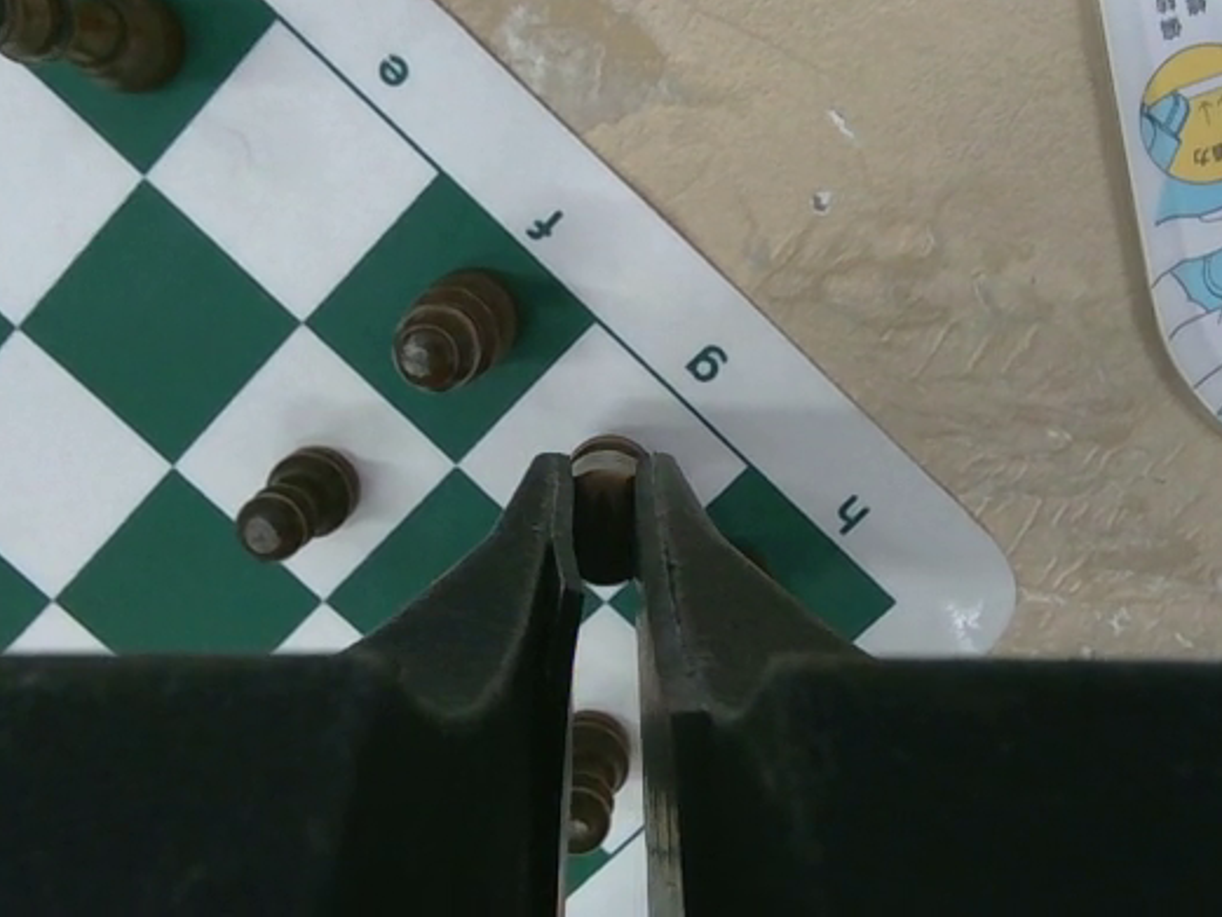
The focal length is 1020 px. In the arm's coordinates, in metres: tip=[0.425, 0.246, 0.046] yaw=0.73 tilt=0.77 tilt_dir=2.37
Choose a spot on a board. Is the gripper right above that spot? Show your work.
Board: pixel (8, 294)
Spot straight below the gripper: (619, 432)
Offset right in the picture ~ -0.110 m
Offset up in the picture ~ 0.024 m
Picture right, in the arm's axes = (cos(yaw), sin(yaw)) = (cos(0.73), sin(0.73)) = (0.745, 0.667)
Picture up, in the arm's axes = (-sin(yaw), cos(yaw)) = (-0.667, 0.745)
Move = offset right * picture right + offset up * picture up = -0.110 * (0.745, 0.667) + 0.024 * (-0.667, 0.745) = (-0.098, -0.055) m
New position = tip + move = (0.425, 0.246) + (-0.098, -0.055) = (0.327, 0.191) m
Distance to move = sqrt((-0.098)**2 + (-0.055)**2) = 0.112 m
Lined up (within 0.02 m)? 0.112 >= 0.02, so no
